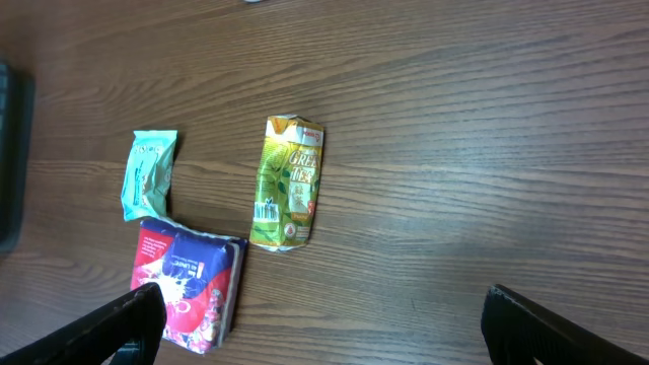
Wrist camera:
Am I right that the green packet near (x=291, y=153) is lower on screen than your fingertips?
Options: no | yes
no
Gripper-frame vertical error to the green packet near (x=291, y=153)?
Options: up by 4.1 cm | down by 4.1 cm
down by 4.1 cm
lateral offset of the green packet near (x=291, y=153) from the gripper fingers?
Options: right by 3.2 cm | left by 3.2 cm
left by 3.2 cm
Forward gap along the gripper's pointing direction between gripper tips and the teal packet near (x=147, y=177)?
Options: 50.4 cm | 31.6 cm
31.6 cm
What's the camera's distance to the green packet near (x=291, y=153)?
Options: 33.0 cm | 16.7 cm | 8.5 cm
33.0 cm
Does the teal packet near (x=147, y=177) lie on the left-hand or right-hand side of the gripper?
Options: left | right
left
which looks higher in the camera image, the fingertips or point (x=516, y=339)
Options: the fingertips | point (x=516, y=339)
the fingertips
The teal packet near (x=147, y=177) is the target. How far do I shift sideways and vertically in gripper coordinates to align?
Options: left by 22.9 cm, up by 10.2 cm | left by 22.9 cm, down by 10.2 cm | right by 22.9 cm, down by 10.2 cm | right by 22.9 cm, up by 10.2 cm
left by 22.9 cm, down by 10.2 cm
